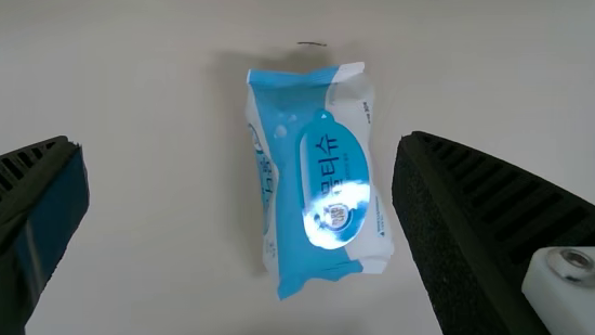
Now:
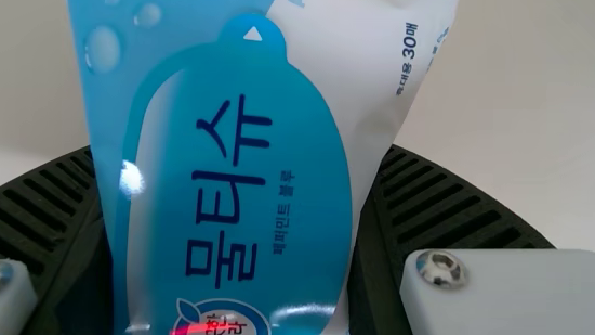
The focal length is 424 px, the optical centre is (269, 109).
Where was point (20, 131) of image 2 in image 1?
[207, 149]
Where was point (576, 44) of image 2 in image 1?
[429, 40]
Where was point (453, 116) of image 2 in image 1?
[387, 88]
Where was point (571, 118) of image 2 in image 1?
[440, 73]
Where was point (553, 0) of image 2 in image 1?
[412, 24]
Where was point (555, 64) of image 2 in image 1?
[423, 52]
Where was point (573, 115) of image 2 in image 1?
[440, 72]
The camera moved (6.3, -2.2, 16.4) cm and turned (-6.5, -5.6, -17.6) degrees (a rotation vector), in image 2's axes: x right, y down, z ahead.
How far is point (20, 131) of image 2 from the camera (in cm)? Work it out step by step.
Match in image 1: (207, 149)
Lens distortion: small
With the camera's turn undone = (207, 149) rotated by (6.5, 5.6, 17.6) degrees = (247, 87)
Disparity in x = 247 - 20 = 227 px
Pixels from centre = 247 - 269 = -22 px
Depth = (focal length * move right - pixels from centre * move ahead) / disparity = (424 * 6.3 - (-22) * 16.4) / 227 = (2671.2 - (-360.8)) / 227 = 3032 / 227 = 13.4 cm
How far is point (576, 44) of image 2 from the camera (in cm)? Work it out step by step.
Match in image 1: (429, 40)
Lens distortion: small
With the camera's turn undone = (429, 40) rotated by (6.5, 5.6, 17.6) degrees = (504, 48)
Disparity in x = 504 - 576 = -72 px
Pixels from centre = 504 - 269 = 235 px
Depth = (focal length * move right - pixels from centre * move ahead) / disparity = (424 * 6.3 - 235 * 16.4) / (-72) = (2671.2 - 3854) / (-72) = -1182.8 / (-72) = 16.4 cm
